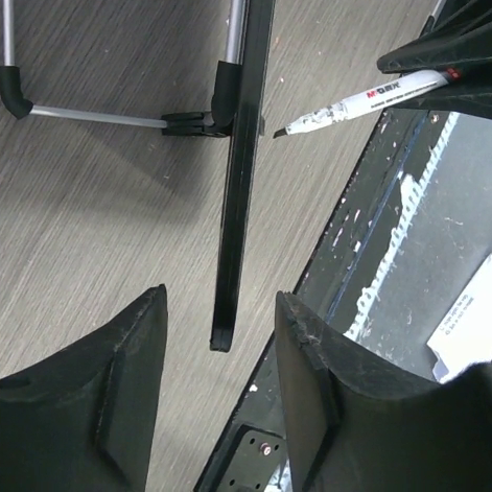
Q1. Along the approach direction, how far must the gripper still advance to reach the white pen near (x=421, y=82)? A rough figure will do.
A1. about 10 cm

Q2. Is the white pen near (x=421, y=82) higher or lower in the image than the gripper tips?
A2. higher

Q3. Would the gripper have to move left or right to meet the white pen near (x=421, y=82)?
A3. right

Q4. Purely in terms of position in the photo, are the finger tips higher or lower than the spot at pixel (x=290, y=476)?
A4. higher

